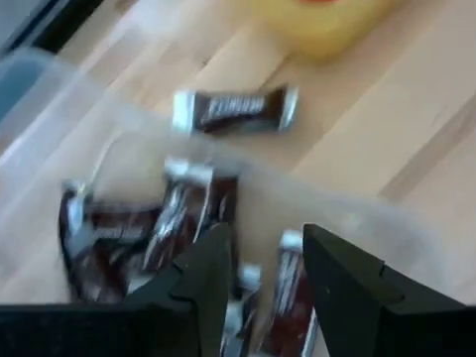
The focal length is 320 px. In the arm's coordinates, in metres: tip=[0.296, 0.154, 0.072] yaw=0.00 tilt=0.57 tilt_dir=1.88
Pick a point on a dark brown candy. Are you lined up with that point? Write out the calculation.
Dark brown candy: at (210, 113)
Going straight down, the gripper lands at: (282, 240)
Offset right in the picture ≈ -0.042 m
Offset up in the picture ≈ 0.079 m
Picture right, in the arm's axes = (cos(yaw), sin(yaw)) = (cos(0.00), sin(0.00)) = (1.000, 0.000)
Picture up, in the arm's axes = (-sin(yaw), cos(yaw)) = (0.000, 1.000)
Move = offset right * picture right + offset up * picture up = -0.042 * (1.000, 0.000) + 0.079 * (0.000, 1.000) = (-0.042, 0.079) m
New position = tip + move = (0.296, 0.154) + (-0.042, 0.079) = (0.254, 0.233) m
Distance to move = sqrt((-0.042)^2 + 0.079^2) = 0.089 m
Lined up (within 0.02 m)? 0.089 >= 0.02, so no
